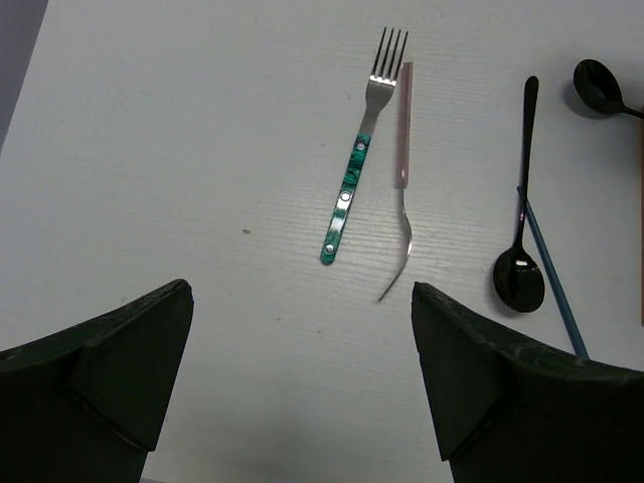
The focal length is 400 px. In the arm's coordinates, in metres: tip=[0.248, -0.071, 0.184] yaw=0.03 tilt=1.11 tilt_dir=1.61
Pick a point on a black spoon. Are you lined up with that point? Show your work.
Black spoon: pixel (596, 85)
Where the gripper would land if lowered straight down: (315, 315)
Gap right in the image ≈ 0.233 m
Gap up in the image ≈ 0.185 m
Image right, in the arm's axes = (cos(yaw), sin(yaw)) = (cos(0.03), sin(0.03)) = (1.000, 0.030)
Image up, in the arm's axes = (-sin(yaw), cos(yaw)) = (-0.030, 1.000)
Move = gap right × image right + gap up × image up = 0.233 × (1.000, 0.030) + 0.185 × (-0.030, 1.000) = (0.227, 0.192) m
Target = tip + move = (0.248, -0.071) + (0.227, 0.192) = (0.475, 0.121) m
Distance to move = √(0.227² + 0.192²) = 0.297 m
Lined up (within 0.02 m)? 0.297 ≥ 0.02, so no
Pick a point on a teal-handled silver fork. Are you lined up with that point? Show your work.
Teal-handled silver fork: pixel (380, 85)
Where the gripper would land if lowered straight down: (315, 315)
Gap right in the image ≈ 0.058 m
Gap up in the image ≈ 0.203 m
Image right, in the arm's axes = (cos(yaw), sin(yaw)) = (cos(0.03), sin(0.03)) = (1.000, 0.030)
Image up, in the arm's axes = (-sin(yaw), cos(yaw)) = (-0.030, 1.000)
Move = gap right × image right + gap up × image up = 0.058 × (1.000, 0.030) + 0.203 × (-0.030, 1.000) = (0.052, 0.205) m
Target = tip + move = (0.248, -0.071) + (0.052, 0.205) = (0.300, 0.134) m
Distance to move = √(0.052² + 0.205²) = 0.211 m
Lined up (within 0.02 m)? 0.211 ≥ 0.02, so no
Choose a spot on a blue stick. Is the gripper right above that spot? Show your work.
Blue stick: pixel (569, 319)
Where the gripper would land if lowered straight down: (315, 315)
Gap right in the image ≈ 0.197 m
Gap up in the image ≈ -0.005 m
Image right, in the arm's axes = (cos(yaw), sin(yaw)) = (cos(0.03), sin(0.03)) = (1.000, 0.030)
Image up, in the arm's axes = (-sin(yaw), cos(yaw)) = (-0.030, 1.000)
Move = gap right × image right + gap up × image up = 0.197 × (1.000, 0.030) + (-0.005) × (-0.030, 1.000) = (0.197, 0.001) m
Target = tip + move = (0.248, -0.071) + (0.197, 0.001) = (0.445, -0.070) m
Distance to move = √(0.197² + 0.001²) = 0.197 m
Lined up (within 0.02 m)? 0.197 ≥ 0.02, so no
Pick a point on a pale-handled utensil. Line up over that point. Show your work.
Pale-handled utensil: pixel (408, 67)
Where the gripper would land if lowered straight down: (315, 315)
Gap right in the image ≈ 0.084 m
Gap up in the image ≈ 0.220 m
Image right, in the arm's axes = (cos(yaw), sin(yaw)) = (cos(0.03), sin(0.03)) = (1.000, 0.030)
Image up, in the arm's axes = (-sin(yaw), cos(yaw)) = (-0.030, 1.000)
Move = gap right × image right + gap up × image up = 0.084 × (1.000, 0.030) + 0.220 × (-0.030, 1.000) = (0.077, 0.223) m
Target = tip + move = (0.248, -0.071) + (0.077, 0.223) = (0.325, 0.152) m
Distance to move = √(0.077² + 0.223²) = 0.236 m
Lined up already (within 0.02 m)? 0.236 ≥ 0.02, so no
